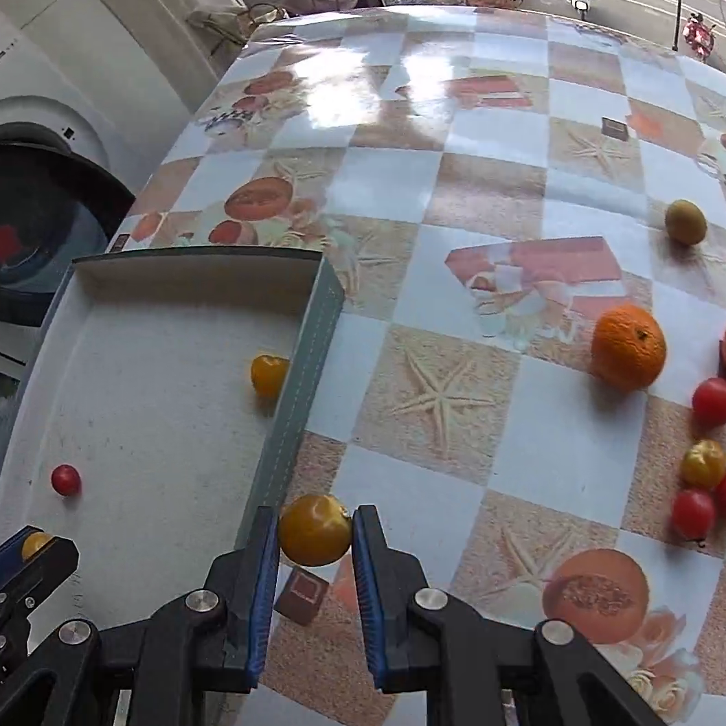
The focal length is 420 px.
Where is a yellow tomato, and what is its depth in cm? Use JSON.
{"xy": [315, 531], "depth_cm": 11.0}
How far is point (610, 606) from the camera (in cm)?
13.4
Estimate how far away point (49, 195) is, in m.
0.46
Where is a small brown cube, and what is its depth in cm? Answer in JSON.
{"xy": [301, 595], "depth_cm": 18.4}
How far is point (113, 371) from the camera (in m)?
0.26
